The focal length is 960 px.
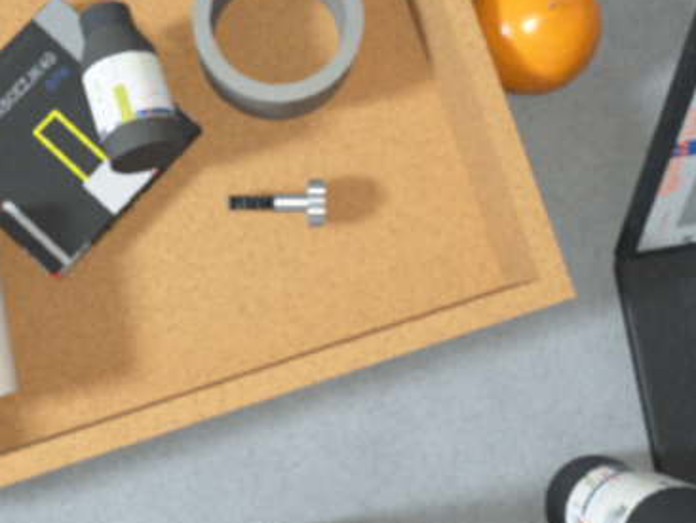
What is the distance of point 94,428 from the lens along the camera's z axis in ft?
1.576

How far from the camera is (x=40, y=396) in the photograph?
549 millimetres

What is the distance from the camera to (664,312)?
0.578 m

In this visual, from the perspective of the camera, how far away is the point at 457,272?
57.7cm

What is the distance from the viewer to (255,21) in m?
0.577

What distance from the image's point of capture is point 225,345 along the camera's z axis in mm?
561

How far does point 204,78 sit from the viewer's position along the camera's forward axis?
0.571m

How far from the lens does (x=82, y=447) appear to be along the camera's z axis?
0.479m

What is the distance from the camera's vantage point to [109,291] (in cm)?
55.7
